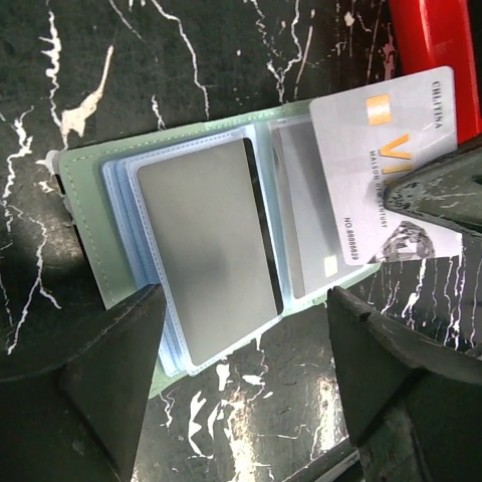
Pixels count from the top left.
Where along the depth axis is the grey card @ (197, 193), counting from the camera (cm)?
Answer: 15.5
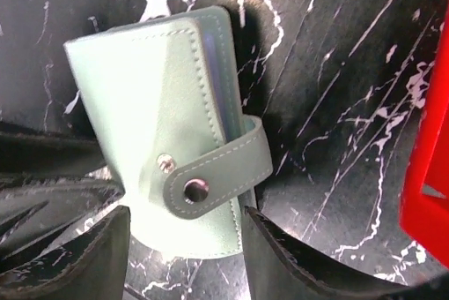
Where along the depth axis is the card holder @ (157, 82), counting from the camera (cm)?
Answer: 13.0
